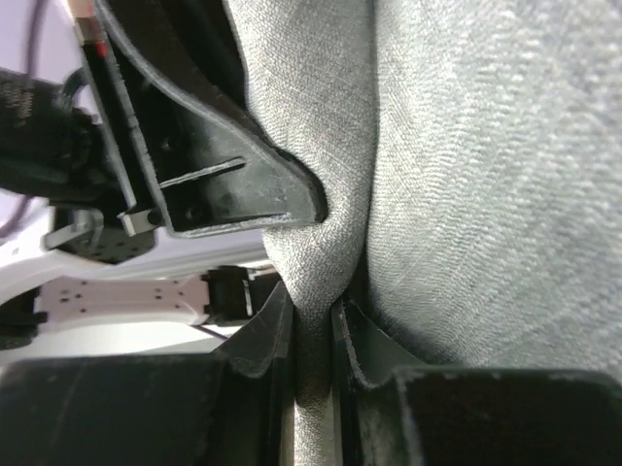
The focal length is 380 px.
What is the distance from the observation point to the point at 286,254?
0.381 feet

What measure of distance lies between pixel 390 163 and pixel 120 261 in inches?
11.08

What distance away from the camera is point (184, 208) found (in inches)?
6.18

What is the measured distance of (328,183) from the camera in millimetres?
108

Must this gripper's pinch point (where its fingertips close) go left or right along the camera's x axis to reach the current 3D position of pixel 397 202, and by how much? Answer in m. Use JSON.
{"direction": "right", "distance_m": 0.022}

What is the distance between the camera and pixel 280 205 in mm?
119

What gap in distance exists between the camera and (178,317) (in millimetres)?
517

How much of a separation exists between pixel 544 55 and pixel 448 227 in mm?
37

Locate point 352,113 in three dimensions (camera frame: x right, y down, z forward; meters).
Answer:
(0.009, -0.034, 0.102)

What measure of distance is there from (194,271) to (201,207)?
0.414m

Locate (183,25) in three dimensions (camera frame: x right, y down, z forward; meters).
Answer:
(-0.055, -0.086, 0.152)

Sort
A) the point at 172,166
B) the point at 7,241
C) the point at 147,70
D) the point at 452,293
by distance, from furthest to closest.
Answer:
the point at 7,241, the point at 172,166, the point at 147,70, the point at 452,293

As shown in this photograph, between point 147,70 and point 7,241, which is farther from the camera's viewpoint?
point 7,241

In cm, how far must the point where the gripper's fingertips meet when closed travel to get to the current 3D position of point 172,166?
7.5

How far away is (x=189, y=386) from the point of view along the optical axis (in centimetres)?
3.8

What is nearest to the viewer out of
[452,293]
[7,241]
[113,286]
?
[452,293]

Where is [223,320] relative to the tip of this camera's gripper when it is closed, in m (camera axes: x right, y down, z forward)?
(-0.136, 0.100, 0.400)

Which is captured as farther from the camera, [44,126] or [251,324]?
[44,126]

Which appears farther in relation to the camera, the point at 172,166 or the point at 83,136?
the point at 83,136

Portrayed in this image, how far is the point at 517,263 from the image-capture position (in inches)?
2.45

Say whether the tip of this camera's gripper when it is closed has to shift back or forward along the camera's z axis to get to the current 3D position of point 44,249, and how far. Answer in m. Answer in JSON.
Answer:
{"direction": "forward", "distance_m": 0.135}

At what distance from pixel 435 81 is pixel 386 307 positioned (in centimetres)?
7.0

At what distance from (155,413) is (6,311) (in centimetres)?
47.5

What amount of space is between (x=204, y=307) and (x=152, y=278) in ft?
0.263

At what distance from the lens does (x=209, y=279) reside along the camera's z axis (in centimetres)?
54.1

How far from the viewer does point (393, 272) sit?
111mm

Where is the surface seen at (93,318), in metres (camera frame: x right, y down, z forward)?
(-0.269, 0.096, 0.453)
